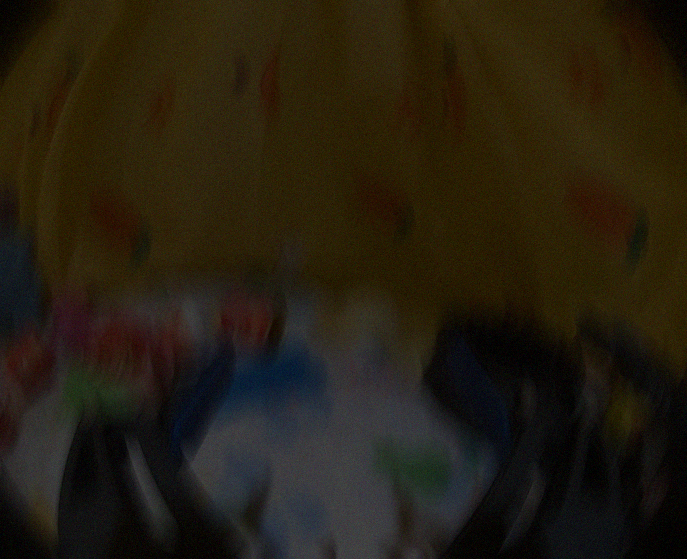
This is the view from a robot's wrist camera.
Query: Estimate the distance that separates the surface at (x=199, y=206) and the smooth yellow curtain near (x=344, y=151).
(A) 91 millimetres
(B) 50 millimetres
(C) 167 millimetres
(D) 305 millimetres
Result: (D) 305 millimetres
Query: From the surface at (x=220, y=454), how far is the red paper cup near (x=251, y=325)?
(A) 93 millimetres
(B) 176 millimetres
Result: (B) 176 millimetres
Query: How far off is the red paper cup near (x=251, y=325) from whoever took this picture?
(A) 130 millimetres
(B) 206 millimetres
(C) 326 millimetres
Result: (C) 326 millimetres
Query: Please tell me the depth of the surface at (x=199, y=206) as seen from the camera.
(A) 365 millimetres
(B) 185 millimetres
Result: (A) 365 millimetres
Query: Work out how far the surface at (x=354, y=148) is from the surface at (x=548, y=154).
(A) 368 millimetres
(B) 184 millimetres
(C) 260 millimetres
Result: (A) 368 millimetres
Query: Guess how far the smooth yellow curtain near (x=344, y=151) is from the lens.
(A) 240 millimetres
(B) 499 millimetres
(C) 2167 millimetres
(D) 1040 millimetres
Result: (B) 499 millimetres
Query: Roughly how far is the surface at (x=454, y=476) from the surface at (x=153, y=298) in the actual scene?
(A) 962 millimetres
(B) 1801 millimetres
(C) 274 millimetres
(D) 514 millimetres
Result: (D) 514 millimetres
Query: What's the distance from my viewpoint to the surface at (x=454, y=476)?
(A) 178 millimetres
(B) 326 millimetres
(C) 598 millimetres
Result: (A) 178 millimetres
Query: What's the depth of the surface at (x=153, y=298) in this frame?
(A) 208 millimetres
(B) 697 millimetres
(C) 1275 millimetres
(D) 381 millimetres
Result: (D) 381 millimetres
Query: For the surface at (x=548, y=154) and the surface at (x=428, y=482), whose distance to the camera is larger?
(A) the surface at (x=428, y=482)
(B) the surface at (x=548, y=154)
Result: (B) the surface at (x=548, y=154)
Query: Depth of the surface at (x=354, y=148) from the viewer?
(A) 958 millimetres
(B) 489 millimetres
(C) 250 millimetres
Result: (B) 489 millimetres
